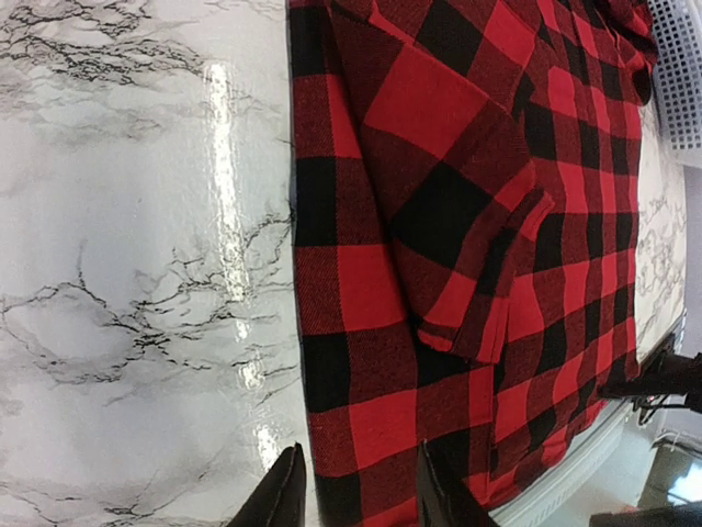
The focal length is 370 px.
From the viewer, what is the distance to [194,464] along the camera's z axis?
5.70 inches

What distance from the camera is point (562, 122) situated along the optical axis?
0.806 ft

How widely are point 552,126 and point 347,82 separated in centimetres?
17.9

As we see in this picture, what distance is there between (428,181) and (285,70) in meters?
0.082

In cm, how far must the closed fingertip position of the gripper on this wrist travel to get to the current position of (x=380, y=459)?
10.5

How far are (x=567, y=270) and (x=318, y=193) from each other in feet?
0.691

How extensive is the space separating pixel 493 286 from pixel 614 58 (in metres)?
0.330

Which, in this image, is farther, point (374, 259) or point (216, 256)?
point (374, 259)

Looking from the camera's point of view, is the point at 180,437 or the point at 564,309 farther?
the point at 564,309

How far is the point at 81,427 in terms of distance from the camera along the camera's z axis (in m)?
0.119

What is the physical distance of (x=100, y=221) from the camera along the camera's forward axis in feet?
0.394

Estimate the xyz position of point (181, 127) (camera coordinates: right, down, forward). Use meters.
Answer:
(-0.072, -0.058, 0.131)

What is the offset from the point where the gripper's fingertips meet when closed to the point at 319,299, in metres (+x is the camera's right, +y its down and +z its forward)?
(-0.018, -0.041, 0.069)

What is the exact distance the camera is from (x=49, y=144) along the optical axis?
4.15 inches

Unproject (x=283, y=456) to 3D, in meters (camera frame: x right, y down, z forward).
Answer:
(-0.019, 0.046, 0.083)

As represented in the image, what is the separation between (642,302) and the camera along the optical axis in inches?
14.60

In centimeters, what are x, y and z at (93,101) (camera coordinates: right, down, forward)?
(-10.6, -6.8, 11.2)

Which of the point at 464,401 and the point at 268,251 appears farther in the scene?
the point at 464,401

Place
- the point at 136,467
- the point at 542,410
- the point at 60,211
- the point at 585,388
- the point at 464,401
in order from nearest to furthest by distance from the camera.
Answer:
the point at 60,211, the point at 136,467, the point at 464,401, the point at 542,410, the point at 585,388

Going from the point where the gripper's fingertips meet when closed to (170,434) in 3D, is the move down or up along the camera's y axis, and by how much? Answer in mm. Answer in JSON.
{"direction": "down", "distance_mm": 19}

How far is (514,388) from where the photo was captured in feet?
0.778

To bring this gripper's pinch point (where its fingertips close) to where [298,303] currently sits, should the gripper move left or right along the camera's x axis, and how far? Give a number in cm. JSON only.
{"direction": "left", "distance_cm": 2.7}

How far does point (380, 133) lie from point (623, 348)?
37.0cm

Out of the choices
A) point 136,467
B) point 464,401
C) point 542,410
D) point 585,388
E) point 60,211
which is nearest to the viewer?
point 60,211

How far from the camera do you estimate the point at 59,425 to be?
11.4 centimetres

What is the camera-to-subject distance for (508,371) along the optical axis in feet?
0.739

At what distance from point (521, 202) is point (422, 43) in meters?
0.099
